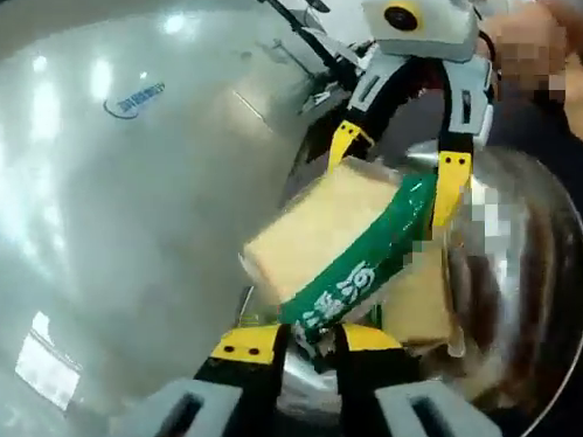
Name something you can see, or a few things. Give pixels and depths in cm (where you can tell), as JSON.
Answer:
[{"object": "wrapped bread", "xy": [331, 242], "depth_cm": 13.7}, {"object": "wrapper", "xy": [360, 271], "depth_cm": 10.8}, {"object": "bowl", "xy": [541, 289]}]

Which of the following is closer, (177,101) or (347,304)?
(347,304)

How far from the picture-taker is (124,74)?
20.54 inches

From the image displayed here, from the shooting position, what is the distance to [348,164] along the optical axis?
167mm

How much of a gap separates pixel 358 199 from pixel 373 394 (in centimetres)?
10.8

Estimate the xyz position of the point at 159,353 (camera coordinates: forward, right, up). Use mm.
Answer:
(349, -240, -239)

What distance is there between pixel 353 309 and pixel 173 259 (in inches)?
17.55

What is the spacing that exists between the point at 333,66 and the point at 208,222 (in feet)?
2.564

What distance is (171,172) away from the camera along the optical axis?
54.8 centimetres

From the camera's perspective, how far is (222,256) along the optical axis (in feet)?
1.861

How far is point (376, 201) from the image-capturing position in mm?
136

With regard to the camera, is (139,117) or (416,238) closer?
(416,238)

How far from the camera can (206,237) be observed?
549mm

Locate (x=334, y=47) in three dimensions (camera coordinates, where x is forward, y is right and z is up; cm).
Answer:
(72.6, 14.7, 61.8)

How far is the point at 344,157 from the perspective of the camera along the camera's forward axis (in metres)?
0.180

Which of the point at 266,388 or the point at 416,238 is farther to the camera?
the point at 416,238

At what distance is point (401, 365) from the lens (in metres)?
0.072
